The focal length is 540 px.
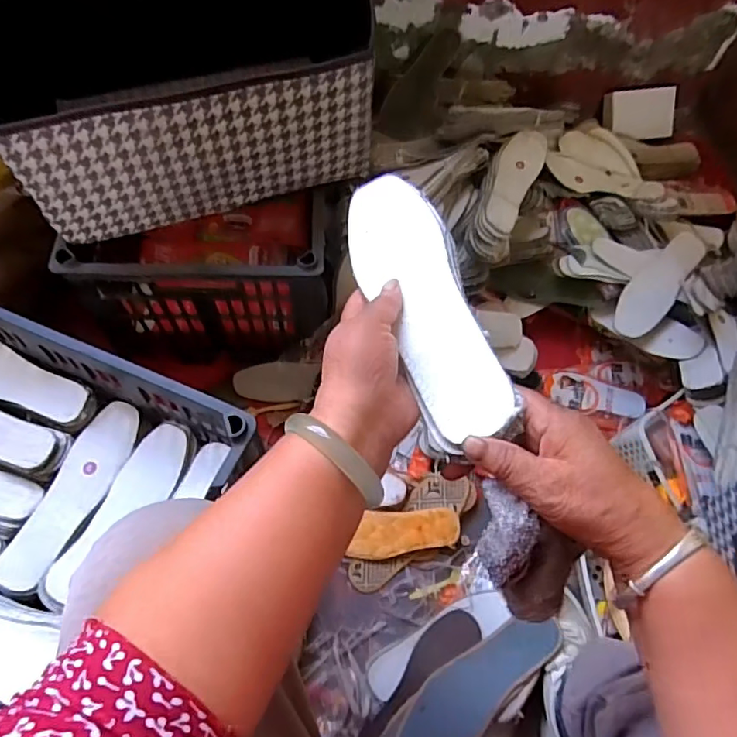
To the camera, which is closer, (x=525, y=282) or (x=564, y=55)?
(x=525, y=282)

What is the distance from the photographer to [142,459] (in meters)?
0.67

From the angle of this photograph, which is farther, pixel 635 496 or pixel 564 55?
pixel 564 55

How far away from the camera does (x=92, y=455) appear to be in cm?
67.0

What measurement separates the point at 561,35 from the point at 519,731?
1.22 metres

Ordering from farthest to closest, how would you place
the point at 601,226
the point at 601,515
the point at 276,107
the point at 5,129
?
the point at 601,226
the point at 276,107
the point at 5,129
the point at 601,515

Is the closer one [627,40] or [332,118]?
[332,118]

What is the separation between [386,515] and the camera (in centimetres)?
78.9

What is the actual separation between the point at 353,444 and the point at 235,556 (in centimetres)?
8.8

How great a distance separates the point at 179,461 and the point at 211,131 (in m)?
0.39

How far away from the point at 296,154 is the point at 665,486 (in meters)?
0.68

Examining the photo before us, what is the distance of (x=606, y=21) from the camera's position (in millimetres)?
1075

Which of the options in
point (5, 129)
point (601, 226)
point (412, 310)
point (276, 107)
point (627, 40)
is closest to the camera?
point (412, 310)

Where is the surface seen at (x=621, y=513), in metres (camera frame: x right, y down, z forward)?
(0.134, 0.077, 0.287)

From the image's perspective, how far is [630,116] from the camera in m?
1.22

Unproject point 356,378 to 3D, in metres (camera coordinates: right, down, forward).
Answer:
(-0.007, 0.006, 0.328)

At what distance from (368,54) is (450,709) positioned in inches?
31.24

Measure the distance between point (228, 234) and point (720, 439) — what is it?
2.727ft

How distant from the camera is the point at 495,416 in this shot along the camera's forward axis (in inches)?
12.98

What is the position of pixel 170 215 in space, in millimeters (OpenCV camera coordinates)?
(-253, -195, 690)

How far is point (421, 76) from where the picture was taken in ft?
3.35

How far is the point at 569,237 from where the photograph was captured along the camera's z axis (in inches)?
36.72

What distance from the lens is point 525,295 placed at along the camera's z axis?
954 mm
